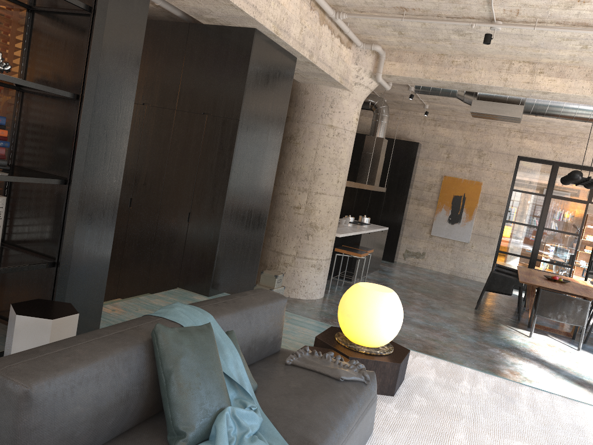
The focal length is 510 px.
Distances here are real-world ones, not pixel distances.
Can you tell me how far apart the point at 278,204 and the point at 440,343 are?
291 cm

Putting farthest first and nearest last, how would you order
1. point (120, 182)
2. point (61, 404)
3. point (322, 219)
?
point (322, 219) > point (120, 182) > point (61, 404)

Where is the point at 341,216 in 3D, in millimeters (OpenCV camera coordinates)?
(1174, -157, 13267)

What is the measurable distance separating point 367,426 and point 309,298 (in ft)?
15.9

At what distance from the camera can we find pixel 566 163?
11811mm

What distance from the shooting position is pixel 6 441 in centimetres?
136

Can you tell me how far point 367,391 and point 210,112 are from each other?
3225 millimetres

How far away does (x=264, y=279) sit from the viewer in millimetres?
5208

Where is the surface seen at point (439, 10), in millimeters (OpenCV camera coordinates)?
(1443, -2139, 5191)

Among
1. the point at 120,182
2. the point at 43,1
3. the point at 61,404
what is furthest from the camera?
the point at 120,182

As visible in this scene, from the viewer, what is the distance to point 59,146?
321cm

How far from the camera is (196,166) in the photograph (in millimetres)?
4997

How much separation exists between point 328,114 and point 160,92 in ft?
8.88

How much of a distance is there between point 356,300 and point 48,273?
201cm

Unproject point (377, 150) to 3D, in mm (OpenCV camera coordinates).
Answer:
(1666, -1465, 10519)

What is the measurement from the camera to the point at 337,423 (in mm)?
2177

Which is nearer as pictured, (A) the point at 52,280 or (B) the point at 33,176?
(B) the point at 33,176

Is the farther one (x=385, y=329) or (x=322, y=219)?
(x=322, y=219)

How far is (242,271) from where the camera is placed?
552 centimetres

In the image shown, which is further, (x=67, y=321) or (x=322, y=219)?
(x=322, y=219)

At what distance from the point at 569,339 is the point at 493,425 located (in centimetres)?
579

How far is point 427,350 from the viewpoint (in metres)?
6.14

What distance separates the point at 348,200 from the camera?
1319 centimetres
